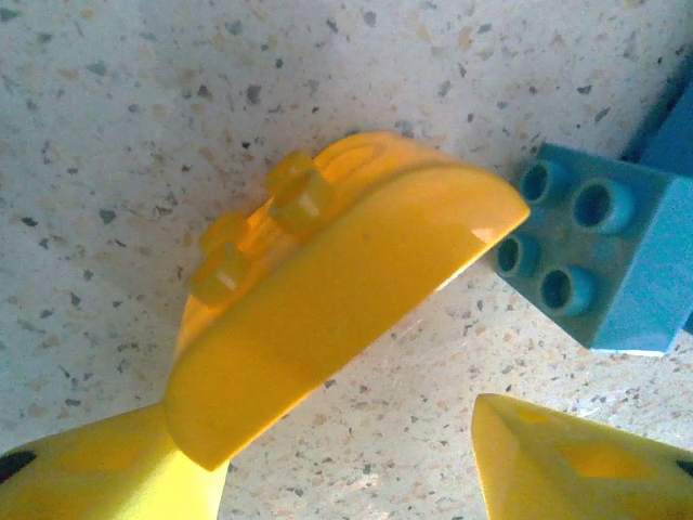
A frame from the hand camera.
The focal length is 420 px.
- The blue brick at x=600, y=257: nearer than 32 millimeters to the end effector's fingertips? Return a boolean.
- False
